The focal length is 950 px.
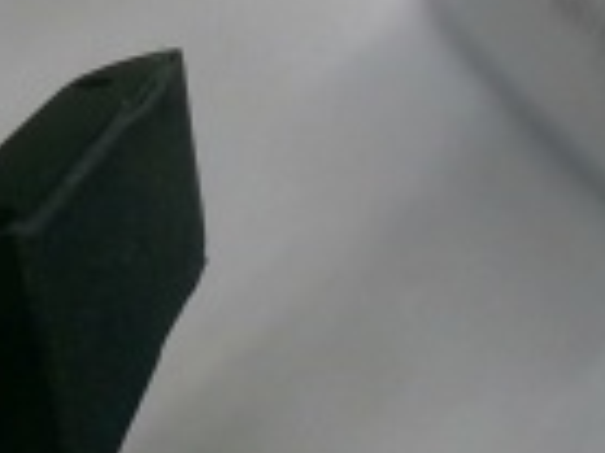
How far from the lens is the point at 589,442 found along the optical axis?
5.50 inches

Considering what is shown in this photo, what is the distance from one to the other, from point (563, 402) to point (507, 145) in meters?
0.044

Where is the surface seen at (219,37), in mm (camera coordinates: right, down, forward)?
(-14, -33, 166)

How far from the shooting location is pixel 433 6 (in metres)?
0.170

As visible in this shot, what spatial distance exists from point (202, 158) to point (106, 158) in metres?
0.070

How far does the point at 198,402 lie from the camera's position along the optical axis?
5.56 inches

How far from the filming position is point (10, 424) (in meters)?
0.080

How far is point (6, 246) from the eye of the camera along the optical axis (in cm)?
7.4

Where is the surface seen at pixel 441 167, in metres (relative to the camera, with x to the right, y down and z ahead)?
(0.024, -0.010, 0.157)

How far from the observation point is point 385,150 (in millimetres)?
158

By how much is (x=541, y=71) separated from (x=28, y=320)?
0.106 metres

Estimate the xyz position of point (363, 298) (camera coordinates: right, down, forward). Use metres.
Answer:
(0.010, 0.011, 0.148)

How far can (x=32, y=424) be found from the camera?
8.0 centimetres

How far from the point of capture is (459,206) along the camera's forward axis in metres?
0.154

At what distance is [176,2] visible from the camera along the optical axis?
16.8 centimetres

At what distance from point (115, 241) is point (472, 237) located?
7.8 centimetres

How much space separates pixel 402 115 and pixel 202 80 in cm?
3.4

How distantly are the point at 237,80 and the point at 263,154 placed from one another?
0.015 meters
